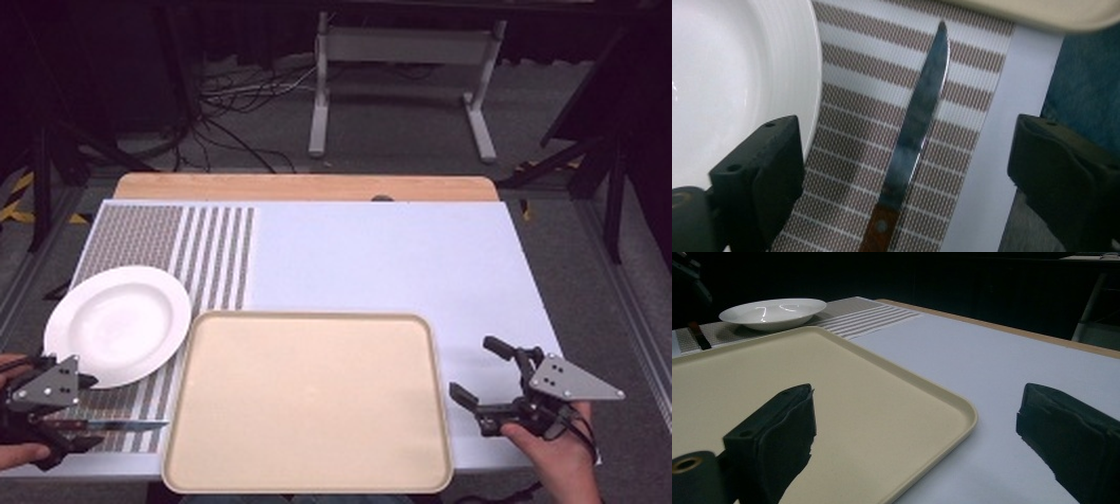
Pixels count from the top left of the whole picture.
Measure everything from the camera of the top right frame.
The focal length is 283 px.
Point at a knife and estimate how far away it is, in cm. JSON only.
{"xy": [910, 137], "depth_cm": 15.5}
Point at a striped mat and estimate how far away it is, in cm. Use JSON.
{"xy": [974, 70], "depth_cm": 15.8}
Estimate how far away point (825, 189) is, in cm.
15.8
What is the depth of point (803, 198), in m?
0.158
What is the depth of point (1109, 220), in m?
0.070
